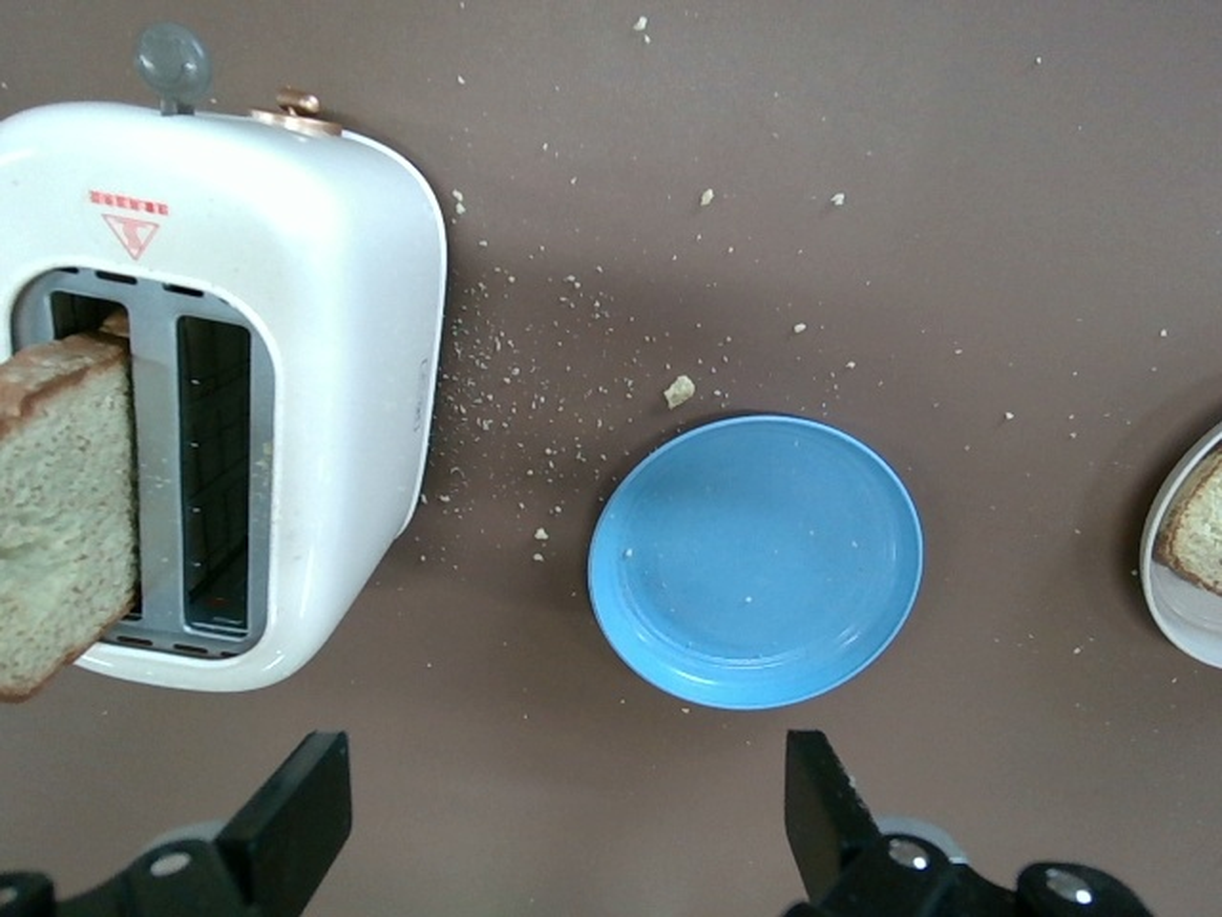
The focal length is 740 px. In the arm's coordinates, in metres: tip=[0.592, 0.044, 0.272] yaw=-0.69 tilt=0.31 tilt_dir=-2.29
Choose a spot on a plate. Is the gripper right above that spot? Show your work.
Plate: at (757, 553)
Spot straight below the gripper: (602, 384)
Gap right in the picture ≈ 0.093 m
Gap up in the picture ≈ -0.106 m
Picture right, in the arm's axes = (cos(yaw), sin(yaw)) = (cos(-0.69), sin(-0.69)) = (0.771, -0.637)
Picture up, in the arm's axes = (-sin(yaw), cos(yaw)) = (0.637, 0.771)
Move = gap right · picture right + gap up · picture up = 0.093 · (0.771, -0.637) + (-0.106) · (0.637, 0.771) = (0.004, -0.141) m
New position = tip + move = (0.592, 0.044) + (0.004, -0.141) = (0.596, -0.097) m
Distance to move = √(0.004² + (-0.141)²) = 0.141 m
Lined up (within 0.02 m)? 0.141 ≥ 0.02, so no
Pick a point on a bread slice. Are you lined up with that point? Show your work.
Bread slice: at (69, 564)
Spot straight below the gripper: (602, 384)
Gap right in the picture ≈ -0.177 m
Gap up in the picture ≈ -0.004 m
Picture right, in the arm's axes = (cos(yaw), sin(yaw)) = (cos(-0.69), sin(-0.69)) = (0.771, -0.637)
Picture up, in the arm's axes = (-sin(yaw), cos(yaw)) = (0.637, 0.771)
Move = gap right · picture right + gap up · picture up = -0.177 · (0.771, -0.637) + (-0.004) · (0.637, 0.771) = (-0.139, 0.110) m
New position = tip + move = (0.592, 0.044) + (-0.139, 0.110) = (0.453, 0.154) m
Distance to move = √((-0.139)² + 0.110²) = 0.177 m
Lined up (within 0.02 m)? 0.177 ≥ 0.02, so no
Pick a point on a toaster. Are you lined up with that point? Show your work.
Toaster: at (264, 247)
Spot straight below the gripper: (602, 384)
Gap right in the picture ≈ -0.103 m
Gap up in the picture ≈ 0.095 m
Picture right, in the arm's axes = (cos(yaw), sin(yaw)) = (cos(-0.69), sin(-0.69)) = (0.771, -0.637)
Picture up, in the arm's axes = (-sin(yaw), cos(yaw)) = (0.637, 0.771)
Move = gap right · picture right + gap up · picture up = -0.103 · (0.771, -0.637) + 0.095 · (0.637, 0.771) = (-0.019, 0.139) m
New position = tip + move = (0.592, 0.044) + (-0.019, 0.139) = (0.573, 0.183) m
Distance to move = √((-0.019)² + 0.139²) = 0.140 m
Lined up (within 0.02 m)? 0.140 ≥ 0.02, so no
